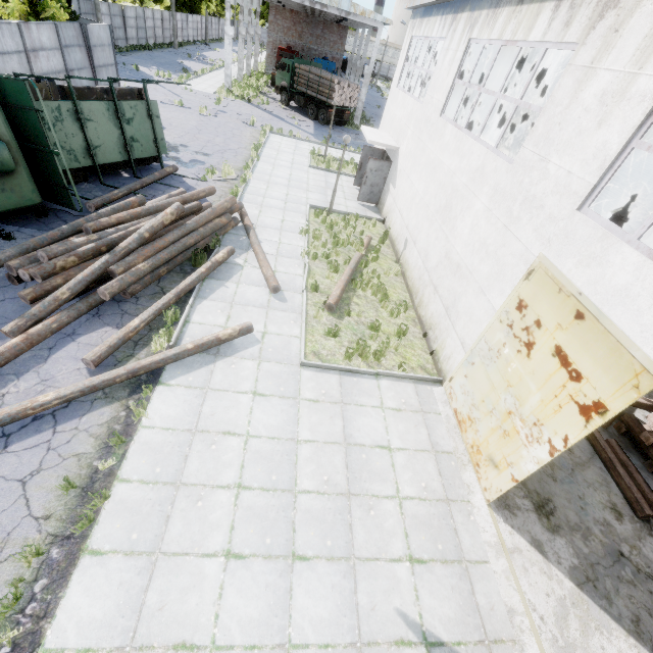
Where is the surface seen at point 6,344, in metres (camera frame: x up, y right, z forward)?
(-0.35, -6.28, 6.41)

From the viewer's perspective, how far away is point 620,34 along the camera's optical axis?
16.6 ft

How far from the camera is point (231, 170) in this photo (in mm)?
16031

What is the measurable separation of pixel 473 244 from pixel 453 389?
3642 mm

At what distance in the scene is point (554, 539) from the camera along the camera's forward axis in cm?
619

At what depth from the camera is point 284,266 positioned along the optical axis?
11.2 meters

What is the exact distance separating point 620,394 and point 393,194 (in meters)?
12.9

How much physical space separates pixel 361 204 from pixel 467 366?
12224 millimetres

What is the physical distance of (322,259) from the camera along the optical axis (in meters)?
12.2

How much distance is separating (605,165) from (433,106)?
897cm

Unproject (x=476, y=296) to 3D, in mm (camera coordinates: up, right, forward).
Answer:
(712, 3560, 7723)

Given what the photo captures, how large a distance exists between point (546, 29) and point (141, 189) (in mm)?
13567

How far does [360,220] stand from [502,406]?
11531 millimetres

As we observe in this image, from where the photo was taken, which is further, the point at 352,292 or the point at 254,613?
the point at 352,292

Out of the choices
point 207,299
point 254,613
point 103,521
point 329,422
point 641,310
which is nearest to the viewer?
point 641,310

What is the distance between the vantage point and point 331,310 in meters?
9.90

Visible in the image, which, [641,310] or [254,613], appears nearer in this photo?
[641,310]

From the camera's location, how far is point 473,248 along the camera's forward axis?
812 centimetres

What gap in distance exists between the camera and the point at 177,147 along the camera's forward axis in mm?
17484

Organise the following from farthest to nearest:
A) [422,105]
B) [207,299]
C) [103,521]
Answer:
[422,105] → [207,299] → [103,521]

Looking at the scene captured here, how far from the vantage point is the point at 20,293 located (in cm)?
708

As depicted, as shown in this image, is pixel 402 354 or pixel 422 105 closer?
pixel 402 354

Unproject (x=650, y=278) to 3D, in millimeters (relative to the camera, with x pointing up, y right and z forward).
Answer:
(620, 4147, 4180)
